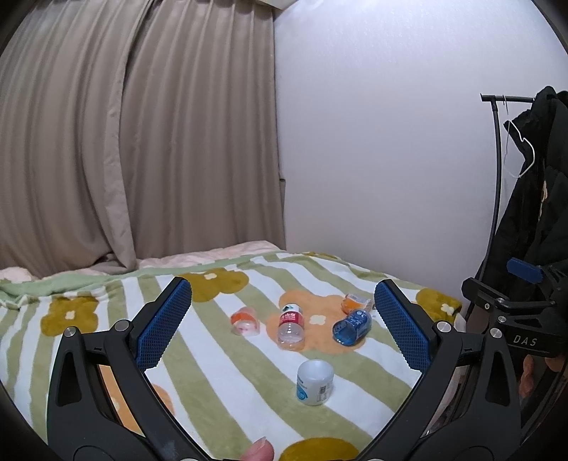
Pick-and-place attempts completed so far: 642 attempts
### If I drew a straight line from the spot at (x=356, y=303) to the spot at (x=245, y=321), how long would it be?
It comes to 300mm.

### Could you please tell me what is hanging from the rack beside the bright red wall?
The wall is actually white; a dark jacket hangs there.

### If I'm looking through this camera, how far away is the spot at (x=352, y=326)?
Around 452mm.

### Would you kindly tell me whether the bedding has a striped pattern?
Yes, it has stripes.

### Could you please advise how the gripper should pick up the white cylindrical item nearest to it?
Close the two jaws gently around its sides and lift it straight up.

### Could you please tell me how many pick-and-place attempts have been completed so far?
So far, 642 attempts have been completed.

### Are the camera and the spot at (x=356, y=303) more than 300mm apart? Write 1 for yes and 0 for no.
1

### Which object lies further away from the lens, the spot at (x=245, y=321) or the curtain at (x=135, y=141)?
The curtain is the farther one.

